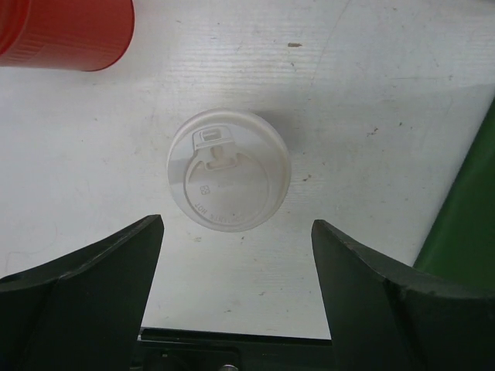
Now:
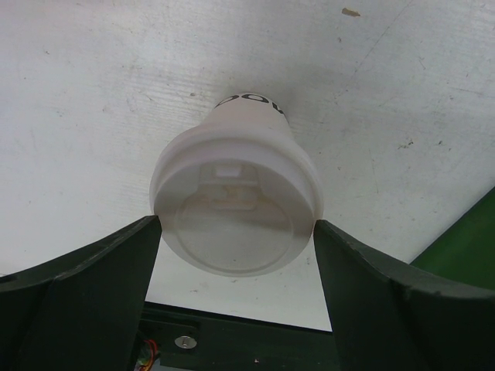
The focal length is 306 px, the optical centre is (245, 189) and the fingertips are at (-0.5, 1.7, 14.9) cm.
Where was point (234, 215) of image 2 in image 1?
[225, 173]
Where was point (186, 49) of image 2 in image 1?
[187, 96]
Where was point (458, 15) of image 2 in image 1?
[373, 27]
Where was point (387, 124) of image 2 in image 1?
[351, 118]
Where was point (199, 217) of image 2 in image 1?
[200, 182]
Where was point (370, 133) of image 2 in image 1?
[340, 128]
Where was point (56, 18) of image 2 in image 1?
[102, 95]
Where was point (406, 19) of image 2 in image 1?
[336, 39]
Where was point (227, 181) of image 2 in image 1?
[213, 142]
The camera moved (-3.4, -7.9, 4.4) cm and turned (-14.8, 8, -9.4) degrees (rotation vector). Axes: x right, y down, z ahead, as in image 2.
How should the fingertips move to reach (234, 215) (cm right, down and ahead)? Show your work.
Match in image 1: (225, 173)
Lens distortion: small
With the camera's turn undone = (225, 173) rotated by (14.8, -8, 9.4) degrees = (189, 83)
Shift in y = 83 - 215 = -132 px
Pixels from centre = 83 - 189 = -106 px
Depth = (focal length * move down - pixels from centre * move ahead) / shift = (306 * (-7.9) - (-106) * 4.4) / (-132) = (-2417.4 - (-466.4)) / (-132) = -1951 / (-132) = 14.8 cm
Right of the camera = (x - centre x) * depth / focal length = (234 - 245) * 14.8 / 306 = -0.5 cm
Down from the camera = (y - centre y) * depth / focal length = (215 - 189) * 14.8 / 306 = 1.3 cm
From the fingertips = (right, down, depth) - fingertips = (-0.5, 1.3, 14.8) - (-0.5, 1.7, 14.9) = (0.0, -0.4, -0.1) cm
Is that point where the fingertips would close? yes
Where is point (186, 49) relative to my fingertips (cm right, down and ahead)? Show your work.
Match in image 1: (187, 96)
Lens distortion: small
With the camera's turn undone = (187, 96) rotated by (14.8, -8, 9.4) degrees = (157, -20)
Shift in y = -20 - 49 = -69 px
Pixels from centre = -20 - 189 = -209 px
Depth = (focal length * move down - pixels from centre * move ahead) / shift = (306 * (-7.9) - (-209) * 4.4) / (-69) = (-2417.4 - (-919.6)) / (-69) = -1497.8 / (-69) = 21.7 cm
Right of the camera = (x - centre x) * depth / focal length = (186 - 245) * 21.7 / 306 = -4.2 cm
Down from the camera = (y - centre y) * depth / focal length = (49 - 189) * 21.7 / 306 = -9.9 cm
From the fingertips = (right, down, depth) - fingertips = (-4.2, -9.9, 21.7) - (-0.5, 1.7, 14.9) = (-3.7, -11.6, 6.8) cm
Is that point where the fingertips would close? no
